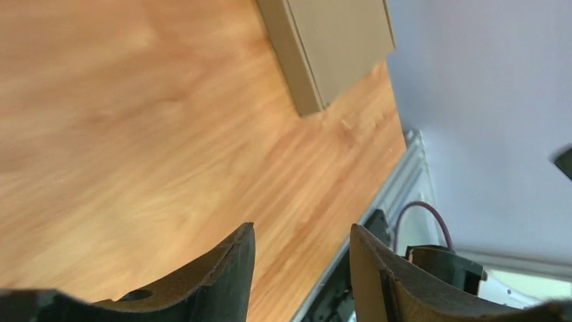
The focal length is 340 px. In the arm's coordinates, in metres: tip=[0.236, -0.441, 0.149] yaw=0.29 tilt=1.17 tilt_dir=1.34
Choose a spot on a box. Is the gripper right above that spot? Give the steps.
Box: pixel (331, 34)
Where the gripper would land: (151, 217)
Error right in the image ≈ 0.169 m
Error up in the image ≈ 0.188 m
Image right, in the arm's axes = (cos(yaw), sin(yaw)) = (cos(0.29), sin(0.29)) = (0.958, 0.286)
Image up, in the arm's axes = (-sin(yaw), cos(yaw)) = (-0.286, 0.958)
Move = error right × image right + error up × image up = 0.169 × (0.958, 0.286) + 0.188 × (-0.286, 0.958) = (0.108, 0.228) m
New position = tip + move = (0.236, -0.441) + (0.108, 0.228) = (0.344, -0.213) m
Distance to move = √(0.108² + 0.228²) = 0.252 m
Lined up (within 0.02 m)? 0.252 ≥ 0.02, so no
